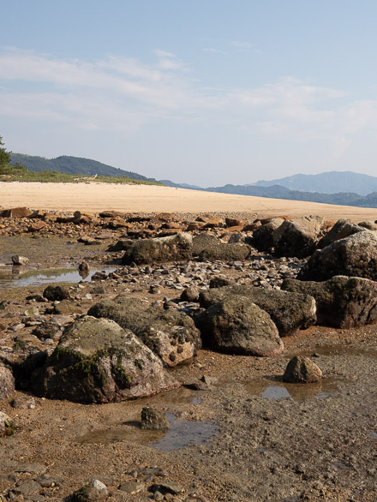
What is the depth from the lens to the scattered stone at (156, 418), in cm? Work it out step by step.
Opposite edges: (140, 423), (169, 423)
True span parallel to the image plane ≈ 24.9 cm
Span in pixels = 169 - 140 = 29 px
Focal length ≈ 580 px
Distance from the camera = focal length · true span / span in pixels = 580 · 24.9 / 29 = 498.0 cm
